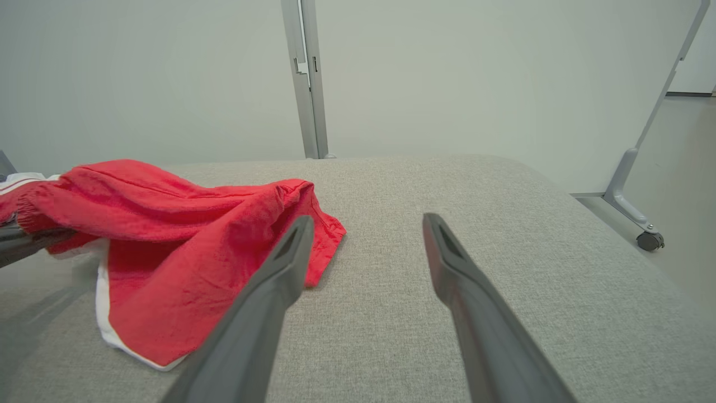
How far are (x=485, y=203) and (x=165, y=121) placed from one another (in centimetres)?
80.6

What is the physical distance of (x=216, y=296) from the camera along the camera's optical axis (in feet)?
0.637

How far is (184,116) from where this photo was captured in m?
0.720

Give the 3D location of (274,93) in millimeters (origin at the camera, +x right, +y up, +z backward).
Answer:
(-215, 269, -692)

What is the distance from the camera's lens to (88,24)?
1.986ft

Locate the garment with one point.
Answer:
(184, 235)

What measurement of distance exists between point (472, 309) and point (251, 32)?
743mm

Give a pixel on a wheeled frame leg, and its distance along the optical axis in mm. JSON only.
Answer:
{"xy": [643, 218], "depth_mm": 819}

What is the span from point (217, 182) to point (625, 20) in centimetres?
94.8

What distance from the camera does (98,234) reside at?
0.713 feet

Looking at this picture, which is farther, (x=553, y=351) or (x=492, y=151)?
(x=492, y=151)

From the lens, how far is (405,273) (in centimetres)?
24.9

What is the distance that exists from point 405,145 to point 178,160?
2.149ft

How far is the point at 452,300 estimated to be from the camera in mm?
78

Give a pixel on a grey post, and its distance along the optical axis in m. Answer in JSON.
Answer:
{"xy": [305, 79], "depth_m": 0.681}

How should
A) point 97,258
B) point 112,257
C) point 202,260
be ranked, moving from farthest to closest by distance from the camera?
point 97,258 > point 112,257 > point 202,260

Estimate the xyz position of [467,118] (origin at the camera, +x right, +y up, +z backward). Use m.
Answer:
(0.291, 0.219, -0.742)

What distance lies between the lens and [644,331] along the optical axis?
20.1 cm

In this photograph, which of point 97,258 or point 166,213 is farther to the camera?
point 97,258

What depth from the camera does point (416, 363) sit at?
0.188 m
